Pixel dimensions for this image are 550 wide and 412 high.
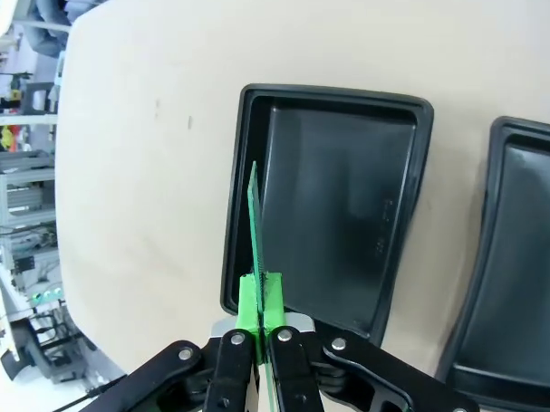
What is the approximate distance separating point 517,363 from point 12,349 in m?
2.44

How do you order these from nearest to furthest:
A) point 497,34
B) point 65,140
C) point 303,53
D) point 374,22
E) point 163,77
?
1. point 497,34
2. point 374,22
3. point 303,53
4. point 163,77
5. point 65,140

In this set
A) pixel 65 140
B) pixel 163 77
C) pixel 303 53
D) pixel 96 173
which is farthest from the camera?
pixel 65 140

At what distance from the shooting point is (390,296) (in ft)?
0.70

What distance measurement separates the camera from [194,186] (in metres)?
0.31

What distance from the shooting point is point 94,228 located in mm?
438

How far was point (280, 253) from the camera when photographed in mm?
269

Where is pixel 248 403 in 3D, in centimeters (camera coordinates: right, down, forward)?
(-0.7, 5.4, 7.9)

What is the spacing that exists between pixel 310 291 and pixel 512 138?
0.19 metres

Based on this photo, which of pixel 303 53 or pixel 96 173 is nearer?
pixel 303 53

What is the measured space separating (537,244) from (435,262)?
0.07 meters

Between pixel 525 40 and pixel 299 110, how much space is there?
6.96 inches

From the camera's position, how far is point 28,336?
6.793 feet

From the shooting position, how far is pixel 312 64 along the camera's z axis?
236 millimetres

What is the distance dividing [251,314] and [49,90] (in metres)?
2.90

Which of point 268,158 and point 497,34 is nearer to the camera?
point 497,34

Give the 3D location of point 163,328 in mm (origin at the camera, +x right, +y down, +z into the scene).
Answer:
(-140, 153, 376)

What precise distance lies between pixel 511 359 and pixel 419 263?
0.11 m

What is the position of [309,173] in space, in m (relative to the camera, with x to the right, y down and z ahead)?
(0.026, -0.025, 0.247)

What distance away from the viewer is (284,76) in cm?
24.9

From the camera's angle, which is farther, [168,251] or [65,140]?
[65,140]

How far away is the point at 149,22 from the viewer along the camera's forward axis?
0.33 m

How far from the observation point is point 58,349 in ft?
8.12
